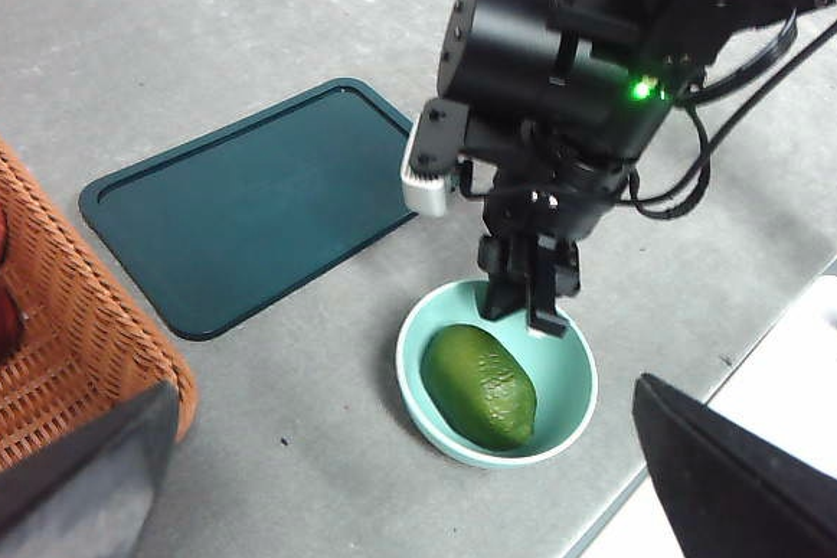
Input: distance from fingertips to the dark tray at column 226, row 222?
Output: 39.5 cm
Input: Range to the light teal bowl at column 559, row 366?
Output: 41.8 cm
Input: How far does the light teal bowl sit to either side of the jaws?
Output: Right 9.5 cm
